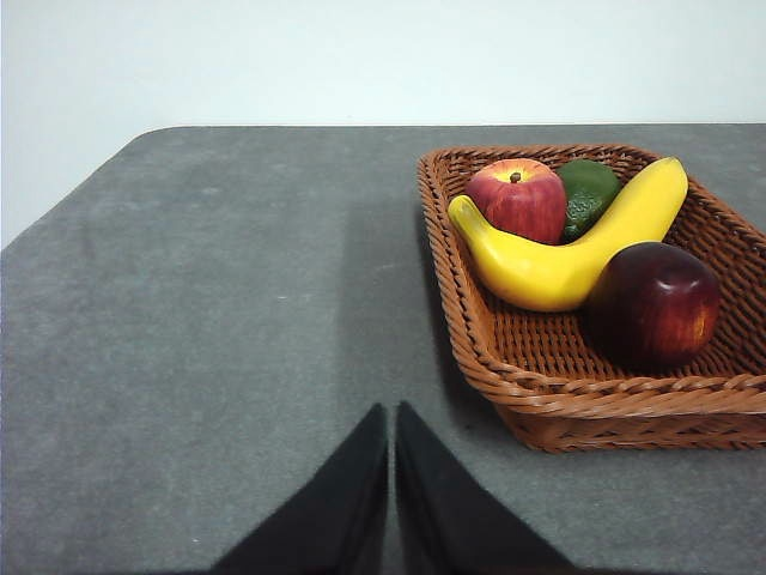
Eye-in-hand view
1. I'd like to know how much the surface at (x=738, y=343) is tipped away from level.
59 deg
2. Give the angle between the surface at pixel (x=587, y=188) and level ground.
25 deg
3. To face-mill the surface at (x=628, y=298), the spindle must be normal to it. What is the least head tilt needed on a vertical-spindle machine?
74 deg
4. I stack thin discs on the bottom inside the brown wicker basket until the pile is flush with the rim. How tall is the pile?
5.3 centimeters
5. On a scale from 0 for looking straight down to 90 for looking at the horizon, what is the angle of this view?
57 deg
